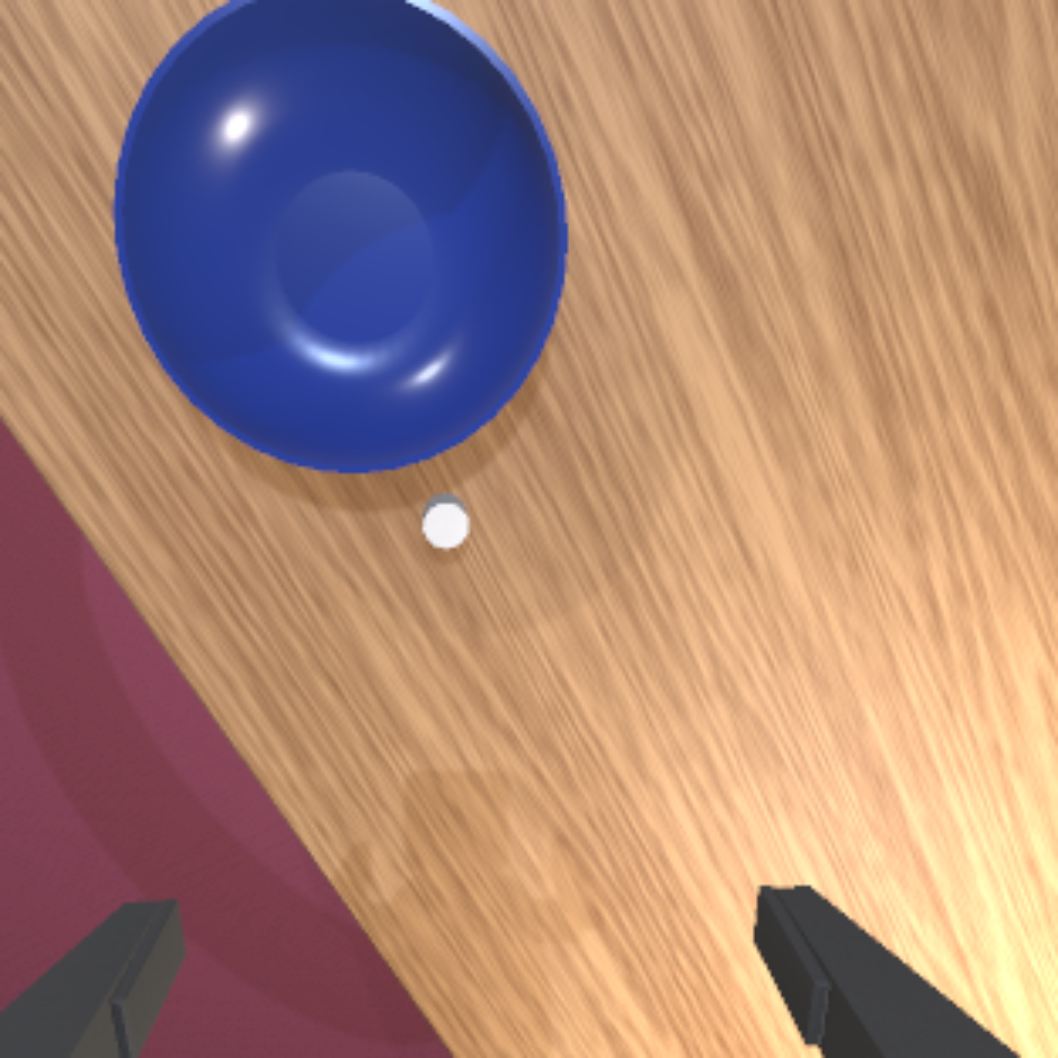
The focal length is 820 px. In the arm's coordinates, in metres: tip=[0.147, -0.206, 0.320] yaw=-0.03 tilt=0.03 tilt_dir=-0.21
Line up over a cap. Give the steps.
Cap: at (444, 522)
Where the gripper would land: (443, 534)
Offset right in the picture ≈ 0.000 m
Offset up in the picture ≈ 0.005 m
Picture right, in the arm's axes = (cos(yaw), sin(yaw)) = (cos(-0.03), sin(-0.03)) = (1.000, -0.030)
Picture up, in the arm's axes = (-sin(yaw), cos(yaw)) = (0.030, 1.000)
Move = offset right × picture right + offset up × picture up = 0.000 × (1.000, -0.030) + 0.005 × (0.030, 1.000) = (0.000, 0.005) m
Goal = tip + move = (0.147, -0.206) + (0.000, 0.005) = (0.147, -0.201) m
Length of the move = √(0.000² + 0.005²) = 0.005 m
Lined up before the move (within 0.02 m)? 0.005 < 0.02, so yes
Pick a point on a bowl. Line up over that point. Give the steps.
Bowl: at (339, 224)
Where the gripper would land: (443, 534)
Offset right in the picture ≈ -0.038 m
Offset up in the picture ≈ 0.120 m
Picture right, in the arm's axes = (cos(yaw), sin(yaw)) = (cos(-0.03), sin(-0.03)) = (1.000, -0.030)
Picture up, in the arm's axes = (-sin(yaw), cos(yaw)) = (0.030, 1.000)
Move = offset right × picture right + offset up × picture up = -0.038 × (1.000, -0.030) + 0.120 × (0.030, 1.000) = (-0.034, 0.121) m
Goal = tip + move = (0.147, -0.206) + (-0.034, 0.121) = (0.113, -0.085) m
Length of the move = √((-0.034)² + 0.121²) = 0.126 m
Lined up before the move (within 0.02 m)? 0.126 ≥ 0.02, so no
